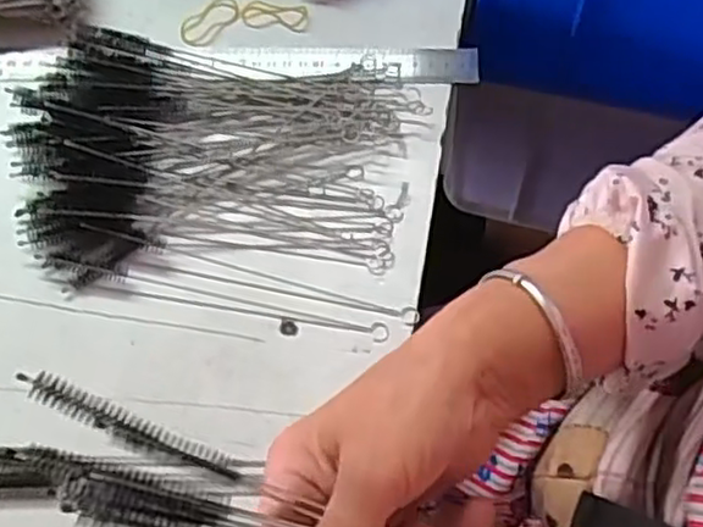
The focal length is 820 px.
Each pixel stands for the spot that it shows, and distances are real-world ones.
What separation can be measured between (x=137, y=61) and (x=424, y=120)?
0.18 metres

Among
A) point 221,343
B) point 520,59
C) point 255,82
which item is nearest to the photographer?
point 221,343

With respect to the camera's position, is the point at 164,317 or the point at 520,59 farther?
the point at 520,59

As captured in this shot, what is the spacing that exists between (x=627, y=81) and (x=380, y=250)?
0.746 ft

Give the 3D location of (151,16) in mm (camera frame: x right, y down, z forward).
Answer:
(-137, -170, 548)

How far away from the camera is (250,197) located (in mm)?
472

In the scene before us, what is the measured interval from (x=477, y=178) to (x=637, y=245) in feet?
1.54

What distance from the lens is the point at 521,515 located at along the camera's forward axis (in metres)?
0.49

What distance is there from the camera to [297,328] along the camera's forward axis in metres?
0.45

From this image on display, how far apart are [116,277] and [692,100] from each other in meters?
0.40

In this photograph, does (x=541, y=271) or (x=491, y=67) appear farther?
(x=491, y=67)

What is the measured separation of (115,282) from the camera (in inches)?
17.97

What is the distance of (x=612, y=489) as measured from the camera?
1.358 ft

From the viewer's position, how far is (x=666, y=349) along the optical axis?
344 millimetres

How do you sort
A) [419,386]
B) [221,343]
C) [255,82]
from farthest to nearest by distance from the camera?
1. [255,82]
2. [221,343]
3. [419,386]

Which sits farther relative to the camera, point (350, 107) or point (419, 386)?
point (350, 107)

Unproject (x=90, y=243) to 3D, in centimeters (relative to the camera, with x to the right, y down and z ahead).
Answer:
(-14.5, -1.2, 45.5)

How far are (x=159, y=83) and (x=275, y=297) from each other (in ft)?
0.50

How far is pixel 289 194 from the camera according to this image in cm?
47.2

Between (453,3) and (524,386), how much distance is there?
0.984ft

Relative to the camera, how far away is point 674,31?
50.0 cm

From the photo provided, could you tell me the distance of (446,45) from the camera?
51.4 centimetres

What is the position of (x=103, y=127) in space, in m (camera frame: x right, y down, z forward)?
(-0.144, -0.079, 0.469)
